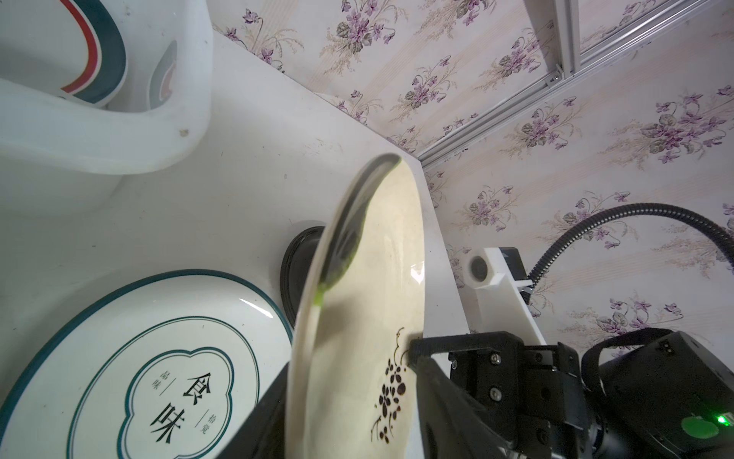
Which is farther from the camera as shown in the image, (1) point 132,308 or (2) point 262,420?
(1) point 132,308

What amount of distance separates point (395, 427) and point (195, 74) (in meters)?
0.209

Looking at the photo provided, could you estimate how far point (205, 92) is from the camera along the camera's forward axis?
0.435ft

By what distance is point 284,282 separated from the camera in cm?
27.8

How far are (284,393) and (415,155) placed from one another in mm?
803

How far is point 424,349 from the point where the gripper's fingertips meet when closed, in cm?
9.7

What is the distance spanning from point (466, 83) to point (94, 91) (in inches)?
25.38

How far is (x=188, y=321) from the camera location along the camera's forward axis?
21.1 cm

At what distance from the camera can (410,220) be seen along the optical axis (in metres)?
0.164

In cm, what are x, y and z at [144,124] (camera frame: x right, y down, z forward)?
(-9.0, -3.9, 10.6)

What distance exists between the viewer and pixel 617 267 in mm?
537

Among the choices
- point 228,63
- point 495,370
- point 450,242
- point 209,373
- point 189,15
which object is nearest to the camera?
point 189,15

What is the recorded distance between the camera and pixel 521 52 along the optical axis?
0.553 meters

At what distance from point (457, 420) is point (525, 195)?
0.719 m

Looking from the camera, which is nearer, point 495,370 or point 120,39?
point 495,370

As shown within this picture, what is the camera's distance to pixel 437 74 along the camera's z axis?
561 millimetres

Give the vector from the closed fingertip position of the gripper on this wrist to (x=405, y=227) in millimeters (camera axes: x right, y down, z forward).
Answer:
(28, -50, 69)

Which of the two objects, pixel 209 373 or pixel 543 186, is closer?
pixel 209 373

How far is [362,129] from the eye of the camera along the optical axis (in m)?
0.563

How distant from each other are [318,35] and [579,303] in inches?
28.87

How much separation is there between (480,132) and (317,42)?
498mm

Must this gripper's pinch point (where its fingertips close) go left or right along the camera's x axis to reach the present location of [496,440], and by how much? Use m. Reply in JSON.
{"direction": "right", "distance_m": 0.085}

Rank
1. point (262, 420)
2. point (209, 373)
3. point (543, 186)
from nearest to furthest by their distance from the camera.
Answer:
point (262, 420) < point (209, 373) < point (543, 186)

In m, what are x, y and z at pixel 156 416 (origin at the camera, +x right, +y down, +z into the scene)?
(-0.144, 0.124, 0.180)

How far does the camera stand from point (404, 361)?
0.171 m

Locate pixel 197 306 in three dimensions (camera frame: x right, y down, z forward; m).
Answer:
(-0.139, 0.063, 0.217)

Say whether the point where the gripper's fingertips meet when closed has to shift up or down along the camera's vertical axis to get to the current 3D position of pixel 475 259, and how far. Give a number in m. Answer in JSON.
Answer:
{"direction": "up", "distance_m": 0.022}
